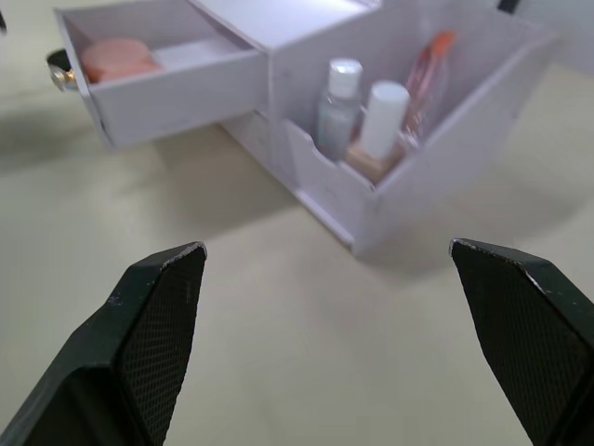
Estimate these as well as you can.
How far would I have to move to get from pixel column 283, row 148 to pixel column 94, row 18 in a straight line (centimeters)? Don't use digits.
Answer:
Twenty centimetres
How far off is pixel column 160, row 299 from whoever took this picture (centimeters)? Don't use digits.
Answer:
Seven centimetres
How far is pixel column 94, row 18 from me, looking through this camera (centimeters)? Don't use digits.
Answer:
Thirty-one centimetres
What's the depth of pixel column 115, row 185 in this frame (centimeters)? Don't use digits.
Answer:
Thirty-two centimetres
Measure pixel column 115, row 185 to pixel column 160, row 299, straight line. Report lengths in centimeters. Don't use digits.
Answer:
Twenty-nine centimetres
